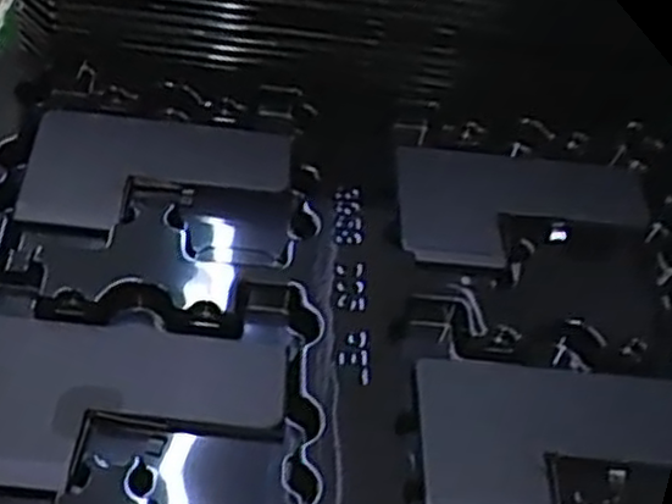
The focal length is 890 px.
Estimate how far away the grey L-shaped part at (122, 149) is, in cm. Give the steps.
Edges: (27, 160), (286, 188)
True size ≈ 9.6 cm
Apparent size = √((286 - 27)² + (188 - 160)²) = 261 px
Distance = focal length × true size / apparent size = 890 × 9.6 / 261 = 32.7 cm
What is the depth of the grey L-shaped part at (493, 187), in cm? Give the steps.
Edges: (397, 199), (647, 224)
True size ≈ 9.4 cm
Apparent size = √((647 - 397)² + (224 - 199)²) = 251 px
Distance = focal length × true size / apparent size = 890 × 9.4 / 251 = 33.3 cm
